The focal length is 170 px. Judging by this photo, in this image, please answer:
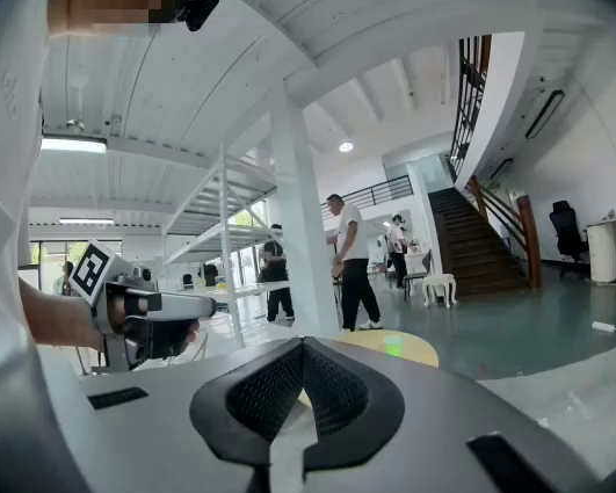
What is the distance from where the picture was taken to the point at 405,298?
271.3cm

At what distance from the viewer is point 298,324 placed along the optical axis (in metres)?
1.22

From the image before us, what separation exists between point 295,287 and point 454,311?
2067 millimetres

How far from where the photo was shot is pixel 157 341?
5.36 inches

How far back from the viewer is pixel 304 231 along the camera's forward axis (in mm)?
1175

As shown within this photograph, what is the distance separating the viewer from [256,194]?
1.61 meters

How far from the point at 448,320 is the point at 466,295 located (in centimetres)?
97.9

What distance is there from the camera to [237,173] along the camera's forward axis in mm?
1183

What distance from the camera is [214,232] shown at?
1.02 metres

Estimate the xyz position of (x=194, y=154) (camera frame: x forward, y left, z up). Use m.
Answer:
(1.996, 1.553, 1.254)

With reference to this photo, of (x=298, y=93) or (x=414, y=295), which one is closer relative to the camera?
(x=298, y=93)

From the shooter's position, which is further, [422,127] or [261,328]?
[422,127]

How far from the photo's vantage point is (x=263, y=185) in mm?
1442

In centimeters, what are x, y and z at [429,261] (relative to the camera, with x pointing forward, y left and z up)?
(246.0, -195.0, -23.9)

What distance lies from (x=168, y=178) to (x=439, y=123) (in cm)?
772.5

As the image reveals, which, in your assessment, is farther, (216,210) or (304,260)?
(216,210)

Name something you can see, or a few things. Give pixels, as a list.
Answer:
- table [410,349]

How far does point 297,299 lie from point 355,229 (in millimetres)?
952
